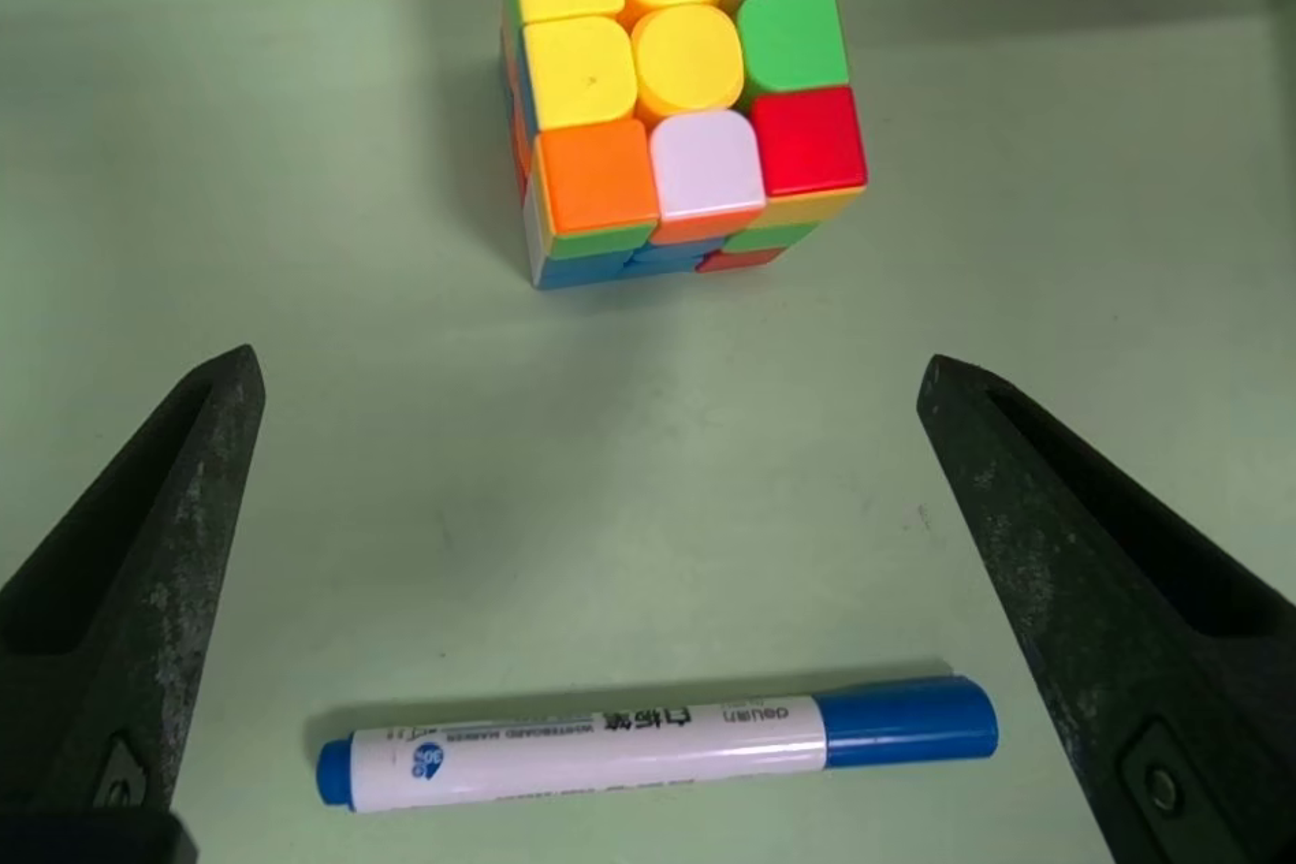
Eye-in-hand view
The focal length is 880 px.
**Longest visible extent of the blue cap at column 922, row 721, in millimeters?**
38 mm

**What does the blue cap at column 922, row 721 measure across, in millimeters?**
17 mm

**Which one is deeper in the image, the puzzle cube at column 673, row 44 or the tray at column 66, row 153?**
the tray

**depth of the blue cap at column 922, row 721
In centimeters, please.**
18.8 cm

